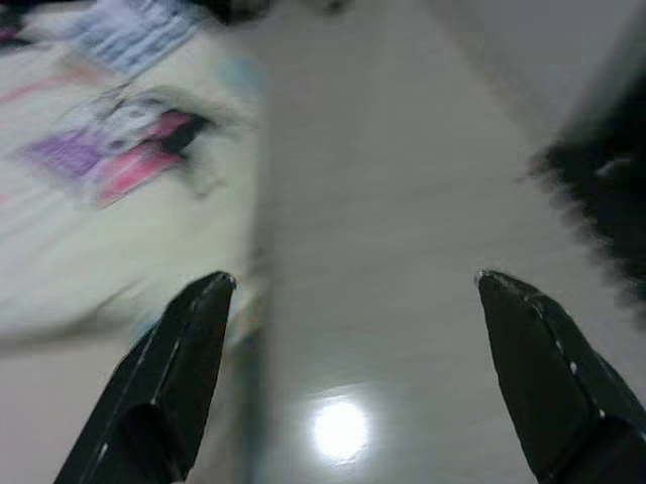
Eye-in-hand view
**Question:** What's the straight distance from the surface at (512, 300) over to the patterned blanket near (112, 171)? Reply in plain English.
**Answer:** A string stretched from the surface at (512, 300) to the patterned blanket near (112, 171) would measure 448 mm.

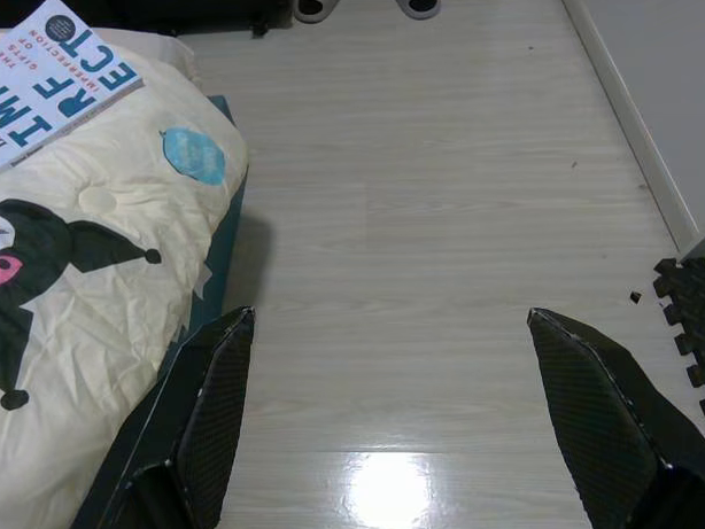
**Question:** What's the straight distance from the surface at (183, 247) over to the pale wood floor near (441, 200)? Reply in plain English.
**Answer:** A string stretched from the surface at (183, 247) to the pale wood floor near (441, 200) would measure 633 mm.

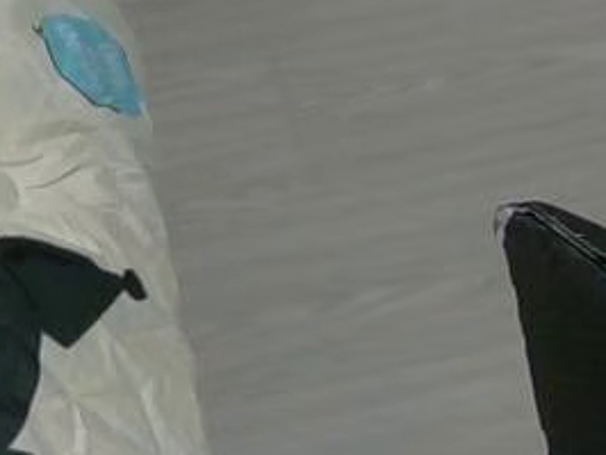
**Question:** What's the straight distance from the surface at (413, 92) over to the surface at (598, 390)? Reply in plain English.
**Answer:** A string stretched from the surface at (413, 92) to the surface at (598, 390) would measure 984 mm.

